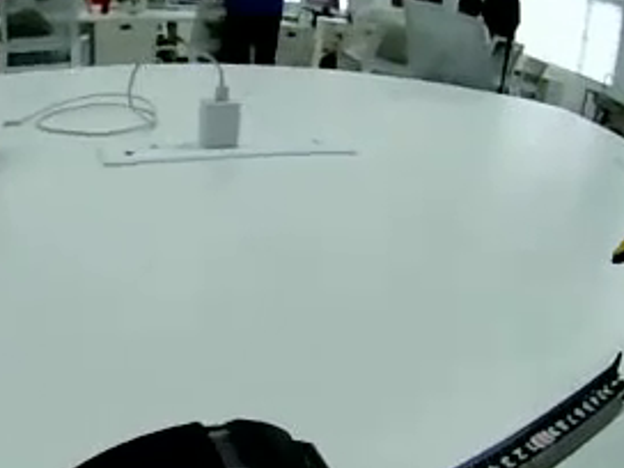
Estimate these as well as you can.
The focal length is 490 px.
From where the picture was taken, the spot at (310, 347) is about 0.264 meters away.
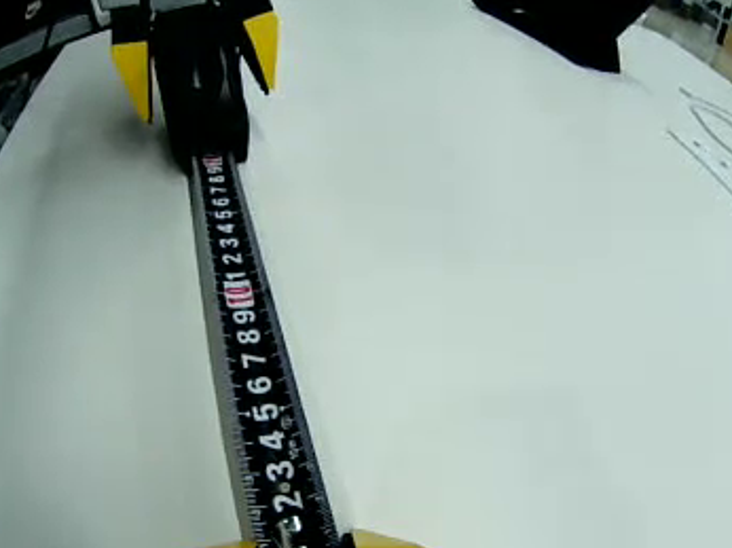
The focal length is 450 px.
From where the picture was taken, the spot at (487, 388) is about 0.160 meters away.
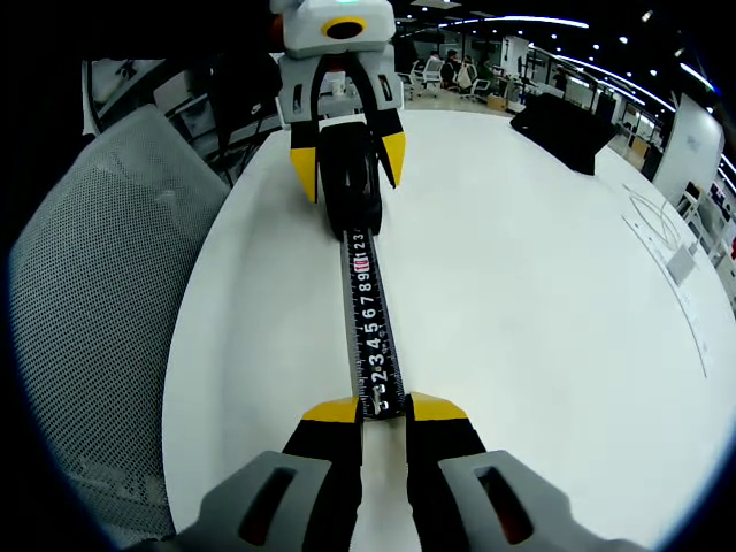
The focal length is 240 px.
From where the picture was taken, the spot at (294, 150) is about 0.163 meters away.
